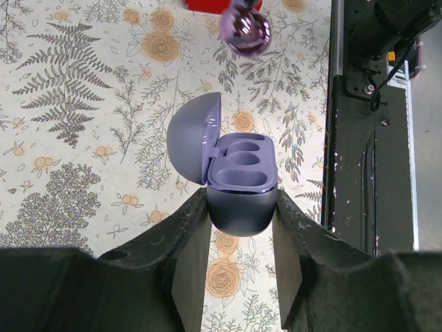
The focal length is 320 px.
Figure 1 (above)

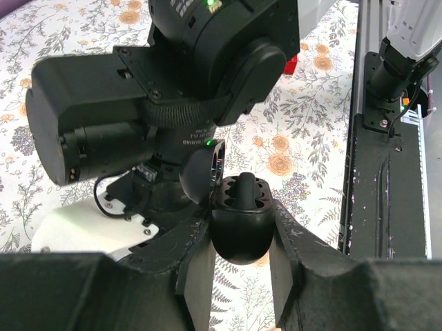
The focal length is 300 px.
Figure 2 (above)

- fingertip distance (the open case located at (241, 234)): 4.8cm
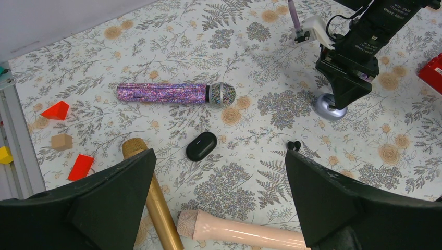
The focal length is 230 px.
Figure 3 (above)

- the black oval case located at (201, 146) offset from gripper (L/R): 3.7cm to the left
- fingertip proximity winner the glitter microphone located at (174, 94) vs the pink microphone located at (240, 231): The pink microphone
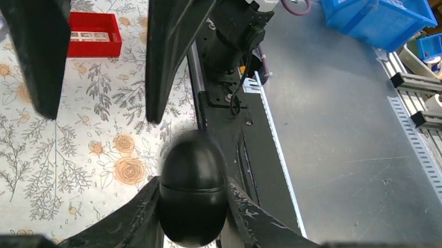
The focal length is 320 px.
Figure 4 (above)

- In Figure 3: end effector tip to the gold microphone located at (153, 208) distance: 28.1cm
